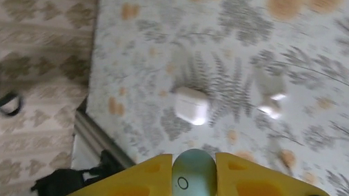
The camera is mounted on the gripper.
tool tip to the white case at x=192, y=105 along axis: 22.9 cm
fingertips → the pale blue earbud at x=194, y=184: 1.0 cm
